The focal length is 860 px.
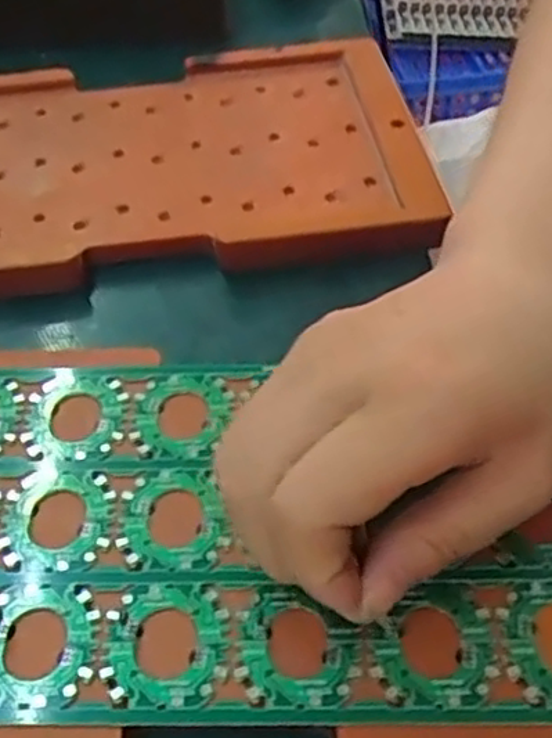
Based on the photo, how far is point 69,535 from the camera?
0.792 ft

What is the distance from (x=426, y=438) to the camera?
19.4 cm

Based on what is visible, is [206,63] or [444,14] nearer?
[206,63]

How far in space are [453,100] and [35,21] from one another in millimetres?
728

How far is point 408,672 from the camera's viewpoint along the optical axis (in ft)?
0.697

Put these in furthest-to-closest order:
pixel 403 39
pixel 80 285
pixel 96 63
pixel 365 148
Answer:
pixel 403 39 > pixel 96 63 > pixel 365 148 > pixel 80 285

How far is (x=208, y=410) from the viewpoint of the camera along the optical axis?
0.901 ft

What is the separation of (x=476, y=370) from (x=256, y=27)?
1.186 feet

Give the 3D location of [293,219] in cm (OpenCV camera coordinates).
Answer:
(0.7, -5.7, 34.0)

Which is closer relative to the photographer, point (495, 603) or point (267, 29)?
point (495, 603)

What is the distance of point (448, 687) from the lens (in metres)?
0.210

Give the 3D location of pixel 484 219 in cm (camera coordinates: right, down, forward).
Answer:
(6.4, -4.5, 26.9)

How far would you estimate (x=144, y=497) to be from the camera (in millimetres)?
250

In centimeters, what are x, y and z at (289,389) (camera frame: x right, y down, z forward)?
(0.3, 0.5, 21.0)

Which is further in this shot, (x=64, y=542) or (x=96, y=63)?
(x=96, y=63)

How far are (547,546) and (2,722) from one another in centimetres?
15.2

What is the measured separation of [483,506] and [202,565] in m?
0.078

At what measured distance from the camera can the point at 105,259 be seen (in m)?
0.340

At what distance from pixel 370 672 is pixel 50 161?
0.855 ft

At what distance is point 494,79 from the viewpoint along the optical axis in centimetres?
109.3

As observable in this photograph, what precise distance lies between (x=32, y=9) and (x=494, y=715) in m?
0.402

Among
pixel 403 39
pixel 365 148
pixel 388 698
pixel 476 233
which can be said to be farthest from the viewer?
pixel 403 39

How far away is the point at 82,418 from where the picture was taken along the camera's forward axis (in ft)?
0.888
